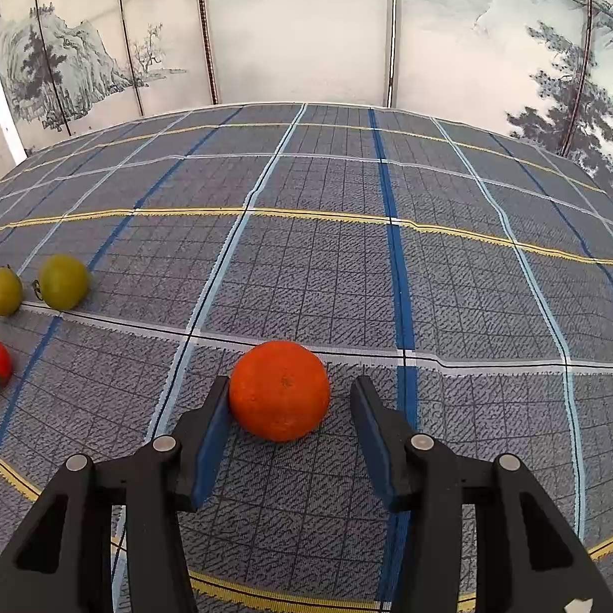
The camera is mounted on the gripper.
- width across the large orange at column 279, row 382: 35 mm
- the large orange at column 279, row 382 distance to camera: 100 mm
